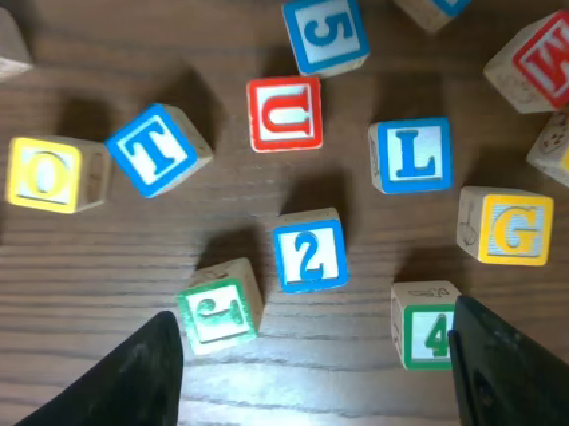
Using the gripper's own axes, the move from the fingertips to the block @ (327, 32) is 0.9 centimeters to the right, 5.3 centimeters up and 11.7 centimeters forward.
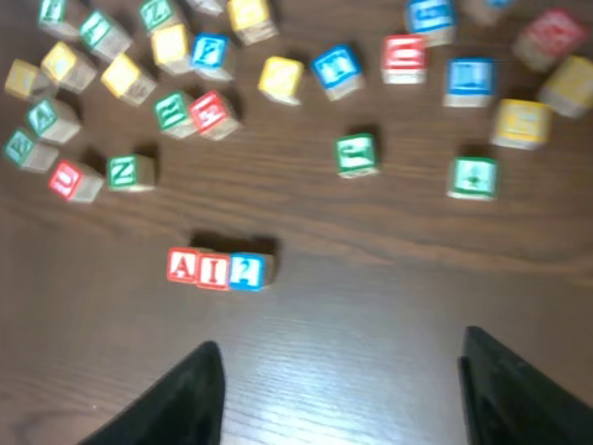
Using the gripper's own axes, the move from the fingertips to the cube @ (577, 85) is 18.8 centimeters to the right, 3.8 centimeters up and 25.1 centimeters forward.
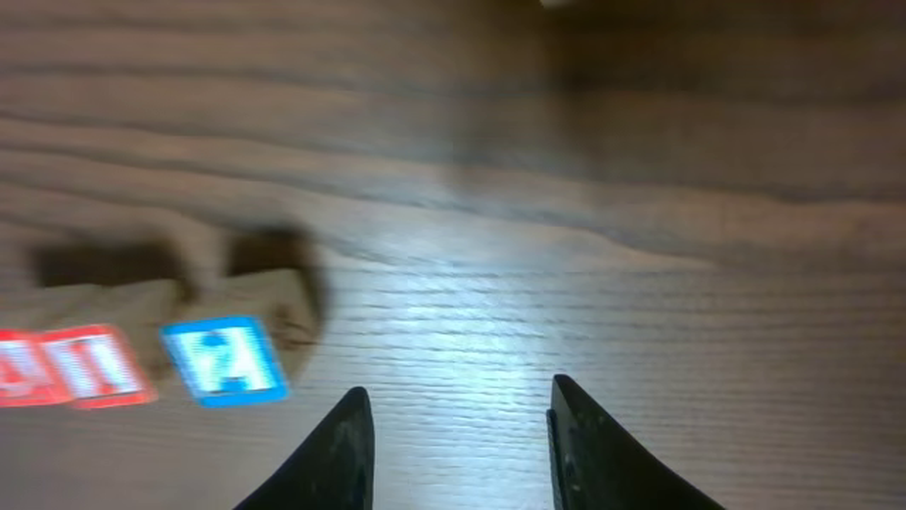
Using the gripper's own axes, the move from the fingertips to the block @ (249, 318) is 5.5 centimeters to the left, 0.2 centimeters up and 3.6 centimeters forward.
